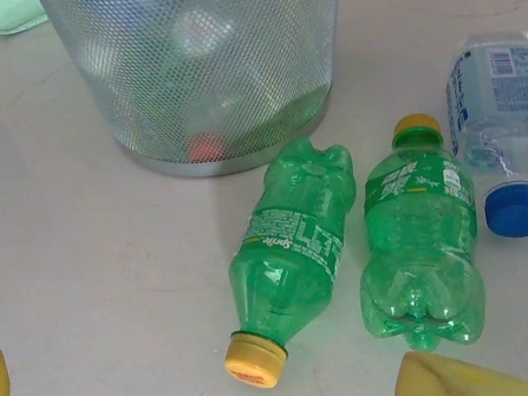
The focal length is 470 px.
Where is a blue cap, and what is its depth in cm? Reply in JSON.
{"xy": [517, 208], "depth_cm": 26.8}
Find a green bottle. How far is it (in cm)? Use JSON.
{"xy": [284, 267], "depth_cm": 25.1}
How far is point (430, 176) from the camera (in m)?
0.264
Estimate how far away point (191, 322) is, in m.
0.304
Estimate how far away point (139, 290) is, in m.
0.328
